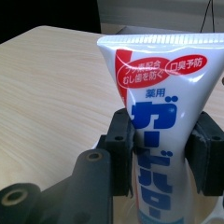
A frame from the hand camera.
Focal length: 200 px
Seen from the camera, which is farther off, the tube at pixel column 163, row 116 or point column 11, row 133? Point column 11, row 133.
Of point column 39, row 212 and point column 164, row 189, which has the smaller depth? Point column 39, row 212.
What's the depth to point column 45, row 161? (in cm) Approx. 25.1 cm.
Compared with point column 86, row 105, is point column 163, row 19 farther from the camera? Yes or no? Yes.
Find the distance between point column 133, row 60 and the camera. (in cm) Approx. 8.3 cm.
